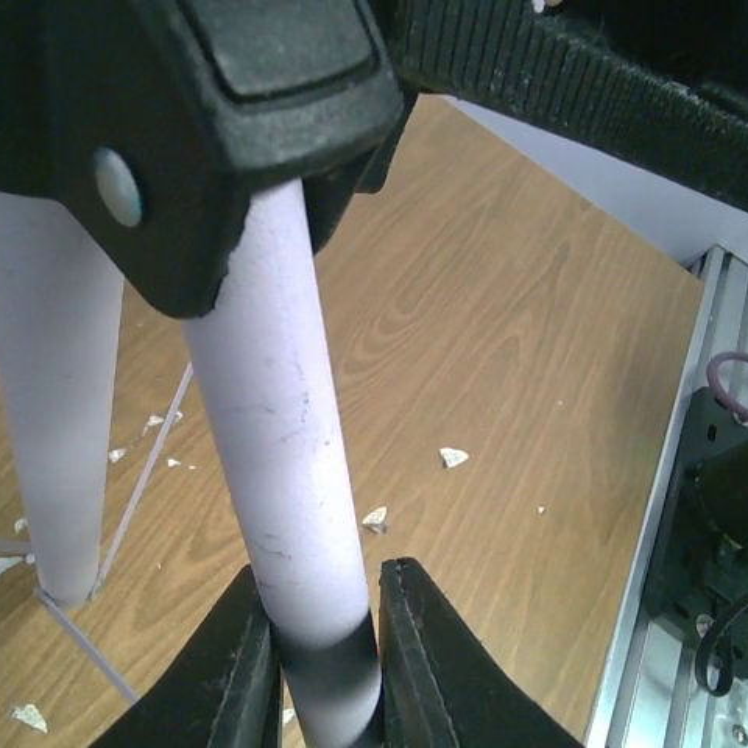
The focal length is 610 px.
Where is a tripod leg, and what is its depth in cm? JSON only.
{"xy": [259, 346], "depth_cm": 5.8}
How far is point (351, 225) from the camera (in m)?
0.426
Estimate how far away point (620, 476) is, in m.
0.388
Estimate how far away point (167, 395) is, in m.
0.312
